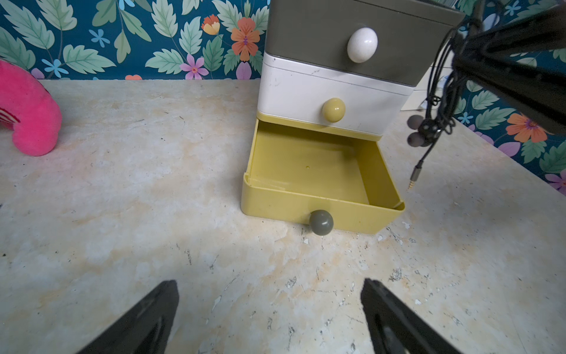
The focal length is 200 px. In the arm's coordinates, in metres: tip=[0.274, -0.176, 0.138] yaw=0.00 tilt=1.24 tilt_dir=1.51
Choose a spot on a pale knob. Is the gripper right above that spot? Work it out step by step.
Pale knob: at (362, 43)
Where the gripper would land: (249, 334)
Error right in the picture ≈ 0.079 m
Error up in the picture ≈ 0.199 m
Picture right, in the arm's axes = (cos(yaw), sin(yaw)) = (cos(0.00), sin(0.00)) = (1.000, 0.000)
Picture up, in the arm's axes = (-sin(yaw), cos(yaw)) = (0.000, 1.000)
Move = error right × picture right + error up × picture up = 0.079 × (1.000, 0.000) + 0.199 × (0.000, 1.000) = (0.079, 0.199) m
Target = tip + move = (0.274, -0.176) + (0.079, 0.199) = (0.353, 0.023) m
Length of the move = √(0.079² + 0.199²) = 0.214 m
Lined up (within 0.02 m)? 0.214 ≥ 0.02, so no
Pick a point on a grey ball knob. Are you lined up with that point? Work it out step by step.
Grey ball knob: at (321, 221)
Where the gripper would land: (249, 334)
Error right in the picture ≈ 0.071 m
Error up in the picture ≈ 0.095 m
Picture right, in the arm's axes = (cos(yaw), sin(yaw)) = (cos(0.00), sin(0.00)) = (1.000, 0.000)
Picture up, in the arm's axes = (-sin(yaw), cos(yaw)) = (0.000, 1.000)
Move = error right × picture right + error up × picture up = 0.071 × (1.000, 0.000) + 0.095 × (0.000, 1.000) = (0.071, 0.095) m
Target = tip + move = (0.274, -0.176) + (0.071, 0.095) = (0.345, -0.081) m
Length of the move = √(0.071² + 0.095²) = 0.119 m
Lined up (within 0.02 m)? 0.119 ≥ 0.02, so no
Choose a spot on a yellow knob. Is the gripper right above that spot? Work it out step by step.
Yellow knob: at (335, 107)
Where the gripper would land: (249, 334)
Error right in the picture ≈ 0.079 m
Error up in the picture ≈ 0.202 m
Picture right, in the arm's axes = (cos(yaw), sin(yaw)) = (cos(0.00), sin(0.00)) = (1.000, 0.000)
Picture up, in the arm's axes = (-sin(yaw), cos(yaw)) = (0.000, 1.000)
Move = error right × picture right + error up × picture up = 0.079 × (1.000, 0.000) + 0.202 × (0.000, 1.000) = (0.079, 0.202) m
Target = tip + move = (0.274, -0.176) + (0.079, 0.202) = (0.353, 0.026) m
Length of the move = √(0.079² + 0.202²) = 0.217 m
Lined up (within 0.02 m)? 0.217 ≥ 0.02, so no
